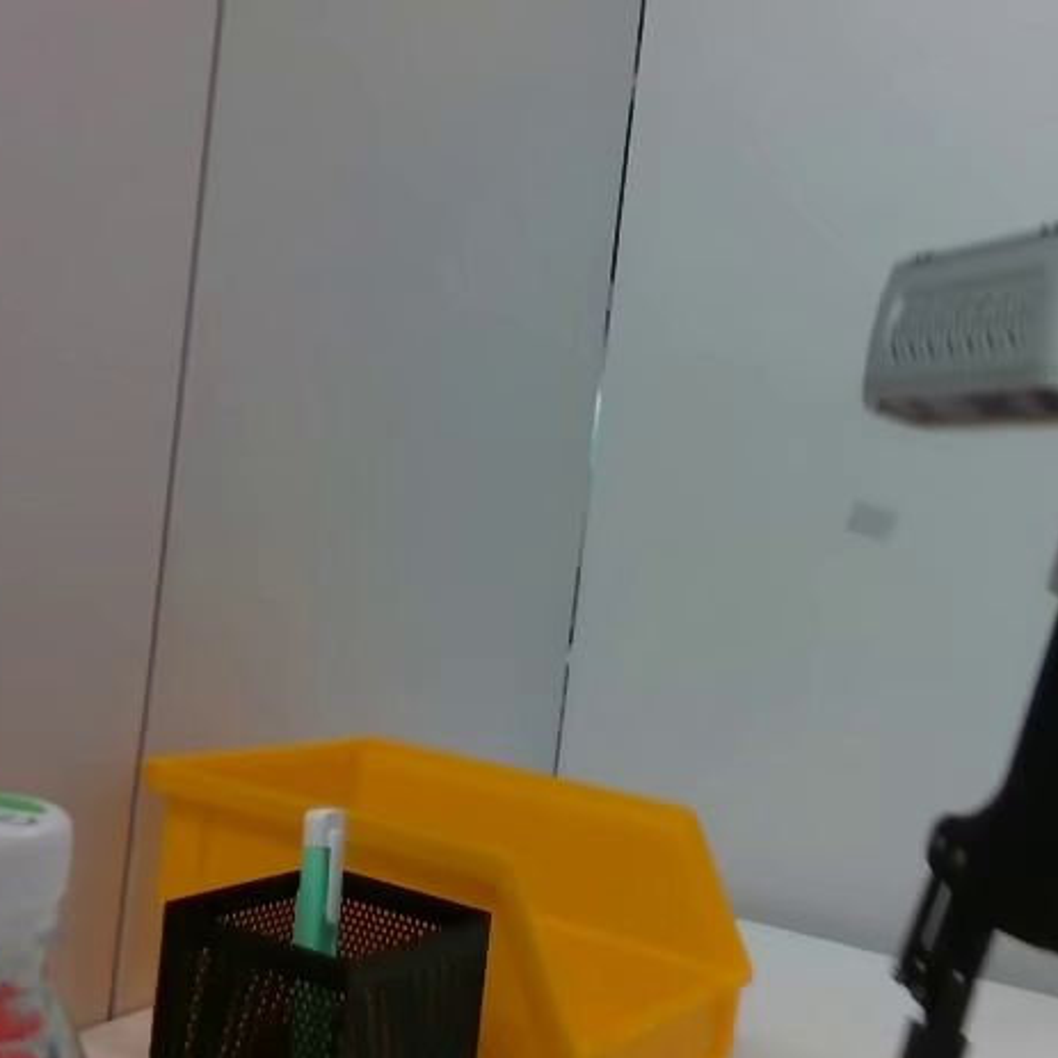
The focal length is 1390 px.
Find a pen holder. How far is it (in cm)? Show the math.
Pixel: (259, 1015)
Endpoints: (158, 984), (483, 984)
Size in the image = 483 - 158 = 325 px
Real size ≈ 9.6 cm
Distance from the camera = focal length * real size / size in the image = 1390 * 9.6 / 325 = 41.1 cm
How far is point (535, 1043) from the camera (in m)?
0.463
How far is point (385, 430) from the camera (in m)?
0.727
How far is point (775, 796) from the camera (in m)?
0.897
